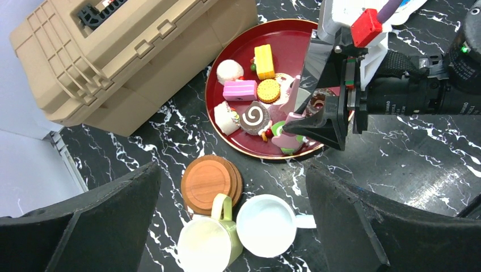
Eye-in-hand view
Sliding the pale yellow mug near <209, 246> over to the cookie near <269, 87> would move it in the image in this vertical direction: up.
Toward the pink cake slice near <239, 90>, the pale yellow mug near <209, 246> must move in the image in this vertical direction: up.
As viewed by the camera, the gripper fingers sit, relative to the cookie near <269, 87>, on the left.
